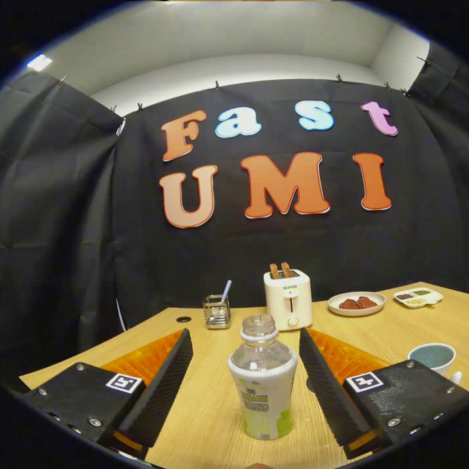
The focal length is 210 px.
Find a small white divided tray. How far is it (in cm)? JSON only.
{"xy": [425, 297], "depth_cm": 44.9}
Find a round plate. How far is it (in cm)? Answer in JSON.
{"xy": [353, 295], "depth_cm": 59.5}
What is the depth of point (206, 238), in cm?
85.1
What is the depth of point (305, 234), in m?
0.80
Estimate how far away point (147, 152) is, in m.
0.93
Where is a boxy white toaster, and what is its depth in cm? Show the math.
Pixel: (286, 290)
Edges: (266, 301), (311, 297)
Span in the image = √((311 - 266)² + (301 - 297)²) = 45 px
Physical span ≈ 10.8 cm
Depth = focal length · physical span / span in the image = 210 · 10.8 / 45 = 50.4 cm
